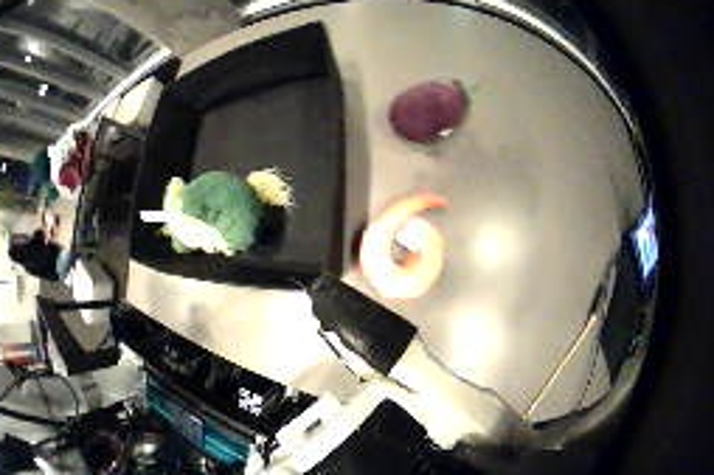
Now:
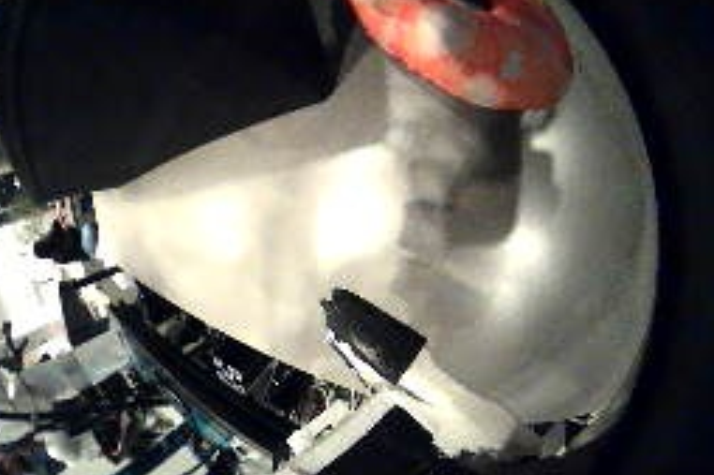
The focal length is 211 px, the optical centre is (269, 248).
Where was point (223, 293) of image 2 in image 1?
[264, 347]
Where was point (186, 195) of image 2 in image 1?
[256, 293]
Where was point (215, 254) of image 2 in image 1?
[266, 326]
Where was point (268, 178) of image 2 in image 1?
[307, 300]
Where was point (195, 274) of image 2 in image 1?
[245, 335]
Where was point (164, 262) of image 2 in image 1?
[217, 323]
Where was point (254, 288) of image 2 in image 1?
[287, 346]
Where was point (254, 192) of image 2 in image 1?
[299, 304]
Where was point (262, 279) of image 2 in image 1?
[293, 342]
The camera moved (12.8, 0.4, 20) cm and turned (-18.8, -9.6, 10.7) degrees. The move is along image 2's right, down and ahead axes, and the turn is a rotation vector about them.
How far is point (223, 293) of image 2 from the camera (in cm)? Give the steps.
Match in image 1: (264, 347)
Lens distortion: small
With the camera's turn undone = (264, 347) rotated by (18.8, 9.6, -10.7) degrees = (310, 269)
Shift in x = 310 - 223 = 87 px
Pixels from centre = 310 - 269 = 41 px
Depth = (focal length * move right - pixels from centre * move ahead) / shift = (211 * 12.8 - 41 * 20) / 87 = (2700.8 - 820) / 87 = 1880.8 / 87 = 21.6 cm
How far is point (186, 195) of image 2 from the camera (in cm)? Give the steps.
Match in image 1: (256, 293)
Lens distortion: small
With the camera's turn undone = (256, 293) rotated by (18.8, 9.6, -10.7) degrees = (294, 222)
Shift in x = 294 - 186 = 108 px
Pixels from centre = 294 - 269 = 25 px
Depth = (focal length * move right - pixels from centre * move ahead) / shift = (211 * 12.8 - 25 * 20) / 108 = (2700.8 - 500) / 108 = 2200.8 / 108 = 20.4 cm
